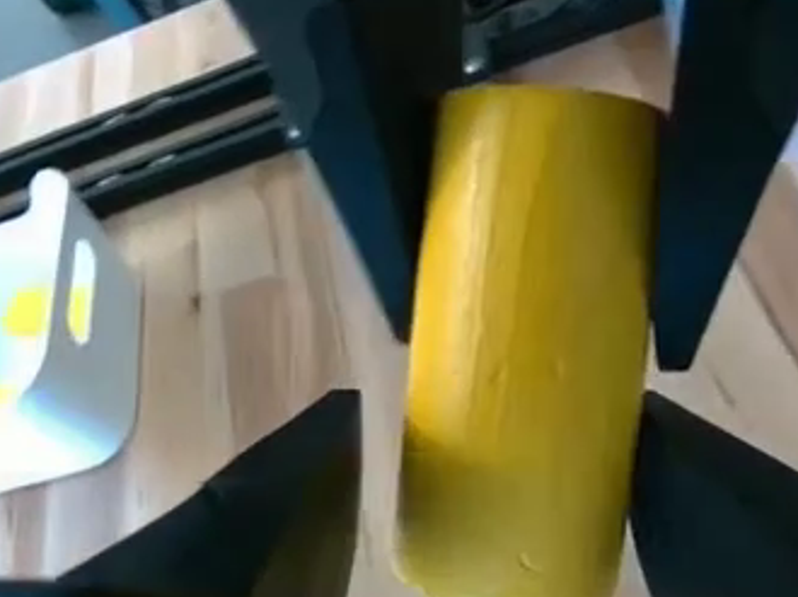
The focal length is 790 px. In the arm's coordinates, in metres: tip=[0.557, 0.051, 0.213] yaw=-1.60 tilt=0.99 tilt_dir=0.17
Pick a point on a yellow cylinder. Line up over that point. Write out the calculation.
Yellow cylinder: pixel (533, 262)
Spot straight below the gripper: (501, 431)
Gap right in the image ≈ 0.011 m
Gap up in the image ≈ 0.004 m
Image right, in the arm's axes = (cos(yaw), sin(yaw)) = (cos(-1.60), sin(-1.60)) = (-0.029, -1.000)
Image up, in the arm's axes = (-sin(yaw), cos(yaw)) = (1.000, -0.029)
Move = gap right · image right + gap up · image up = 0.011 · (-0.029, -1.000) + 0.004 · (1.000, -0.029) = (0.004, -0.011) m
Goal = tip + move = (0.557, 0.051) + (0.004, -0.011) = (0.561, 0.040) m
Distance to move = √(0.004² + (-0.011)²) = 0.012 m
Lined up before moving (within 0.02 m)? 0.012 < 0.02, so yes
